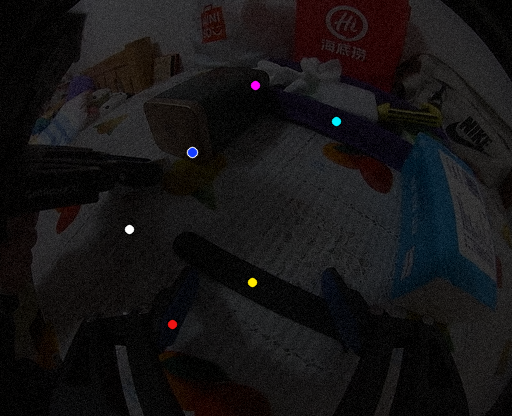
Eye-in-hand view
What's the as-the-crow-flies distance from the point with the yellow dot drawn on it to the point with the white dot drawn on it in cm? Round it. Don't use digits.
Eleven centimetres
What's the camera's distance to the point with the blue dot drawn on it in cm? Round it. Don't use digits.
Seventeen centimetres
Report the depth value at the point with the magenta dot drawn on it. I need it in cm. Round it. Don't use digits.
Seventeen centimetres
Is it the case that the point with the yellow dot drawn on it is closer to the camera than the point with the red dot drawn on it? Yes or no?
No
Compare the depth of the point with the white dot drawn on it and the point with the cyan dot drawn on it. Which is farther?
The point with the cyan dot drawn on it
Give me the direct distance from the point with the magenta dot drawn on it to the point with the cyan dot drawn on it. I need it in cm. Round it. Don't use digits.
Ten centimetres
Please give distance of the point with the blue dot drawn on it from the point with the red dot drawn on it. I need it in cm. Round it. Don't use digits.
Fifteen centimetres
